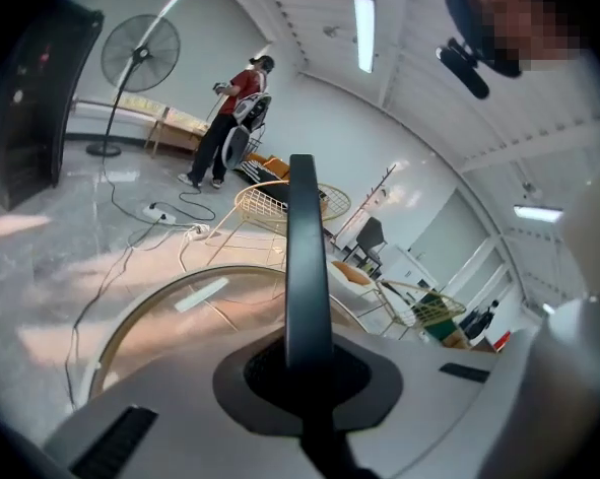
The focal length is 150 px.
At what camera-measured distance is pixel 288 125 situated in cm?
281.5

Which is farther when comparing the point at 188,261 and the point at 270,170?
the point at 270,170

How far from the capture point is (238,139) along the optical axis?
132.1 cm

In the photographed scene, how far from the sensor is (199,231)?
2.934ft

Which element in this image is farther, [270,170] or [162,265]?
[270,170]

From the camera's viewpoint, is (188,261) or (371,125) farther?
(371,125)

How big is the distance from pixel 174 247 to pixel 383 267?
2938mm

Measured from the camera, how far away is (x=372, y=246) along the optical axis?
1.779m

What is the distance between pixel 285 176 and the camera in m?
2.864

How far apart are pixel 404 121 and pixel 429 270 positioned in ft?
9.869

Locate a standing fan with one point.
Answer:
(137, 63)

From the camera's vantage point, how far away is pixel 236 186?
218.5cm

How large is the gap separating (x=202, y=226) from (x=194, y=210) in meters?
0.301

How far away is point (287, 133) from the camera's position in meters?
2.864

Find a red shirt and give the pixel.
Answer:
(244, 85)

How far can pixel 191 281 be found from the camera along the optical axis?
9.66 inches

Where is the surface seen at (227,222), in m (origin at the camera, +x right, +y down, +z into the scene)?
(-0.642, -0.151, 1.285)

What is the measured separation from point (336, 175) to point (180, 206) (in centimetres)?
262.2

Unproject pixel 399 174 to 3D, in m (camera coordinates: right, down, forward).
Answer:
(1.851, -1.234, 2.433)
